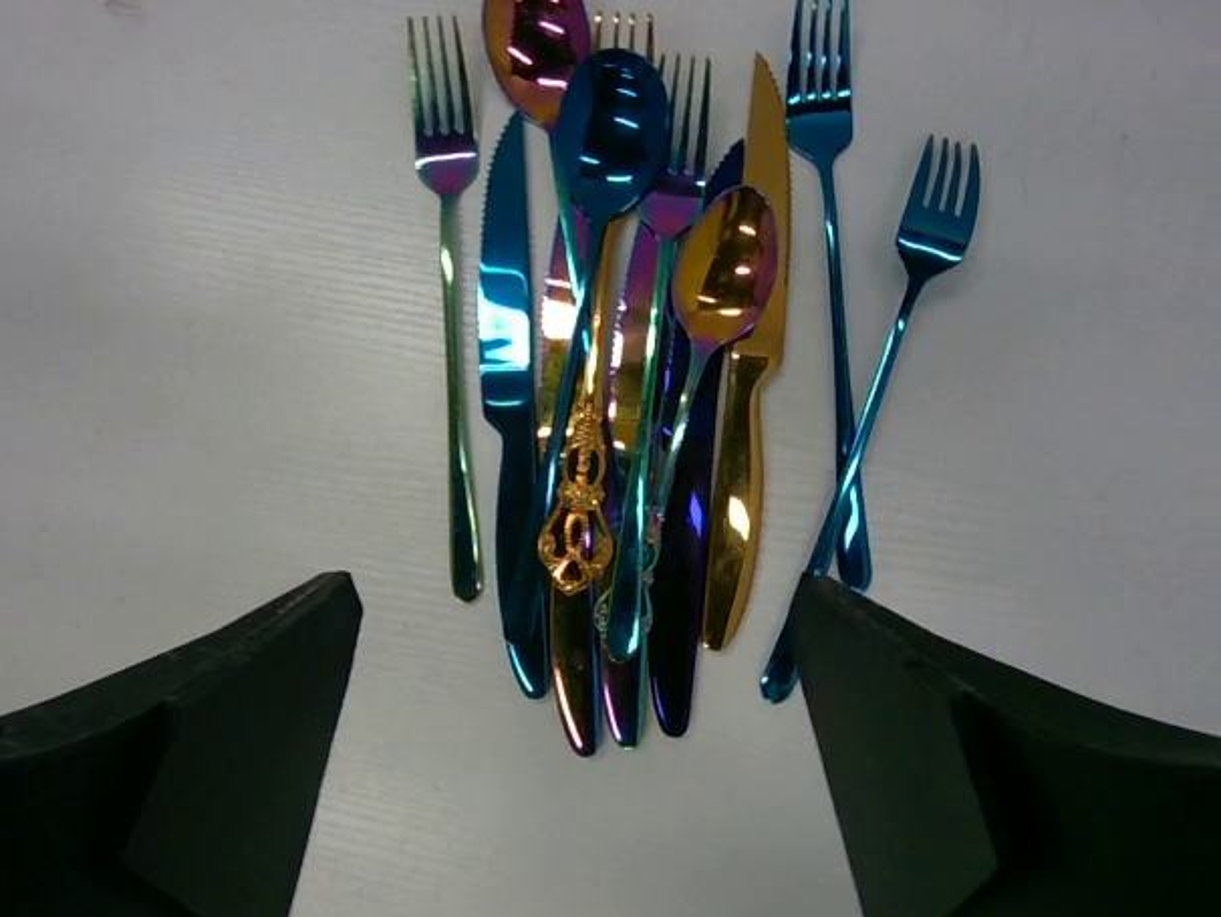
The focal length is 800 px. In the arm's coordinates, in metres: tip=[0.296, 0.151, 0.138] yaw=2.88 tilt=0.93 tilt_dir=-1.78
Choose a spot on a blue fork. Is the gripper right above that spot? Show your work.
Blue fork: at (821, 119)
Where the gripper would land: (601, 567)
Offset right in the picture ~ 0.081 m
Offset up in the picture ~ 0.160 m
Picture right, in the arm's axes = (cos(yaw), sin(yaw)) = (cos(2.88), sin(2.88)) = (-0.966, 0.259)
Picture up, in the arm's axes = (-sin(yaw), cos(yaw)) = (-0.259, -0.966)
Move = offset right * picture right + offset up * picture up = 0.081 * (-0.966, 0.259) + 0.160 * (-0.259, -0.966) = (-0.120, -0.134) m
New position = tip + move = (0.296, 0.151) + (-0.120, -0.134) = (0.176, 0.017) m
Length of the move = sqrt((-0.120)**2 + (-0.134)**2) = 0.180 m
Lined up (within 0.02 m)? 0.180 >= 0.02, so no
